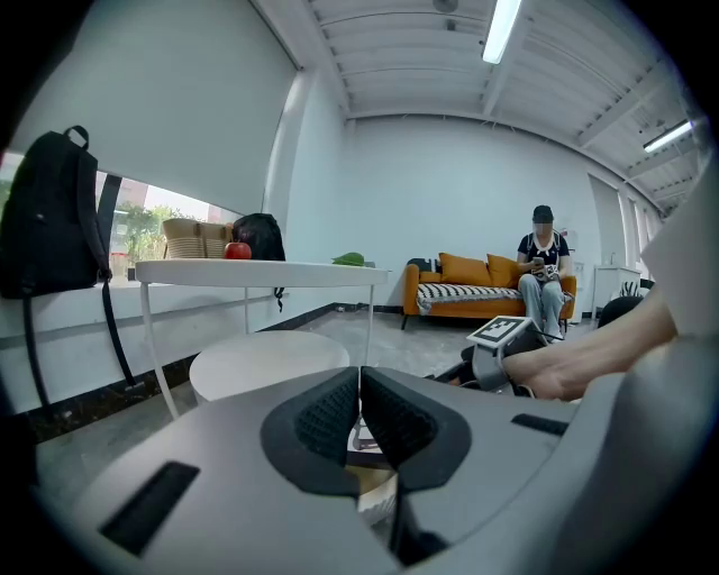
Input: The spot at (317, 272) — depth?
a) 103 millimeters b) 189 millimeters
Output: b
Input: Tell me if the spot at (224, 343) is nearer to the camera than 1000 millimeters.
a) No b) Yes
Output: b
Input: How far is the spot at (363, 170) located from the spot at (317, 272)?
a) 2310 millimeters b) 839 millimeters c) 1392 millimeters d) 3834 millimeters
Output: a
Input: Depth reading at the spot at (305, 363)?
a) 430 millimeters b) 164 millimeters c) 265 millimeters
Output: a
Input: Camera-to-spot at (273, 294) range?
a) 487 millimeters b) 997 millimeters
Output: b
Input: What is the distance between the camera and the spot at (363, 170)?
a) 1961 millimeters b) 625 millimeters c) 1340 millimeters d) 915 millimeters
Output: a
Input: Let me know the depth of the spot at (369, 206).
a) 1976 millimeters b) 4117 millimeters c) 8580 millimeters
Output: a
